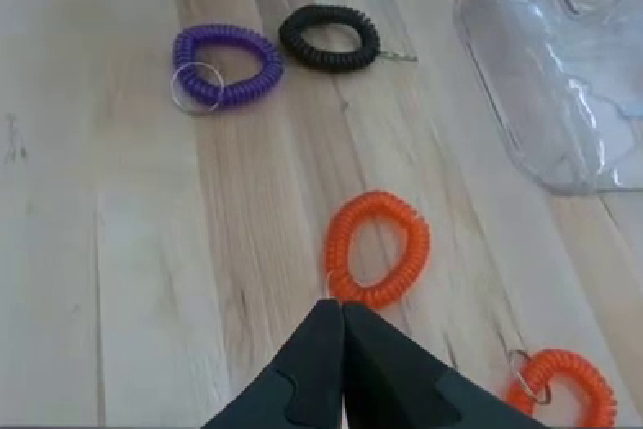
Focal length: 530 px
| the purple keychain measured width | 5.2 centimetres |
